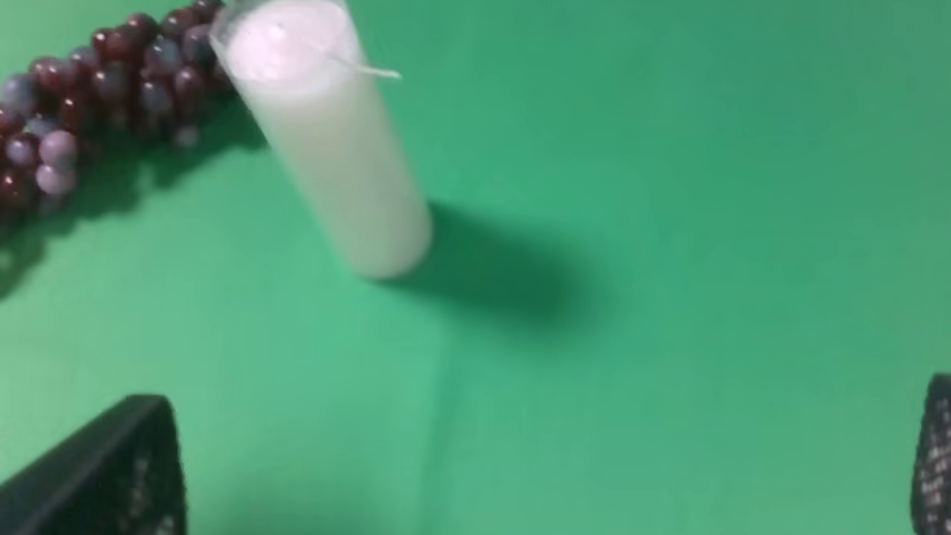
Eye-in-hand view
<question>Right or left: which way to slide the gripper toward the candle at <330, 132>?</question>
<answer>left</answer>
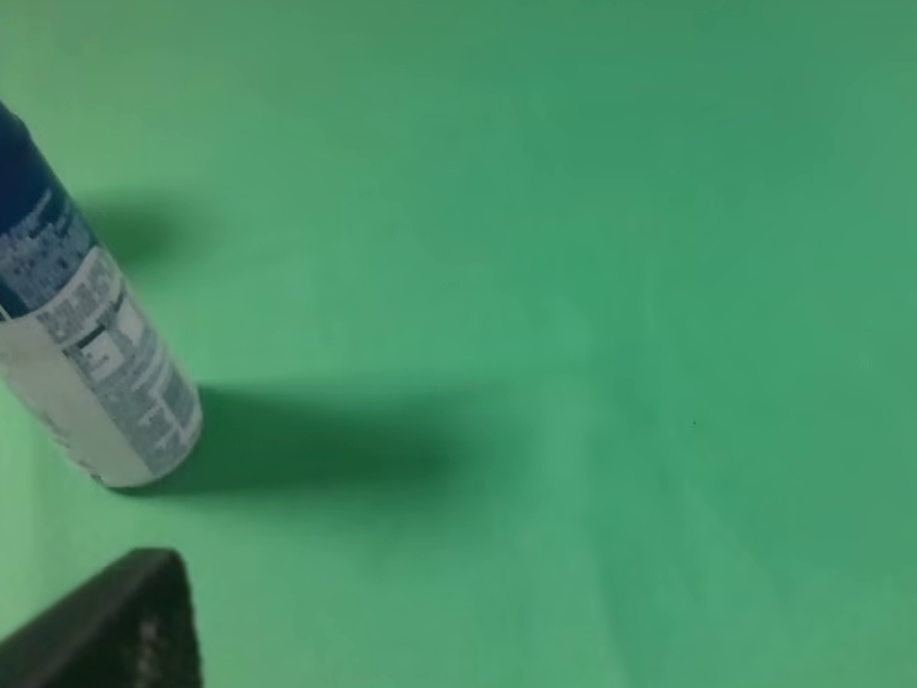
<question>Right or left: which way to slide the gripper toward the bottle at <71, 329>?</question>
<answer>left</answer>
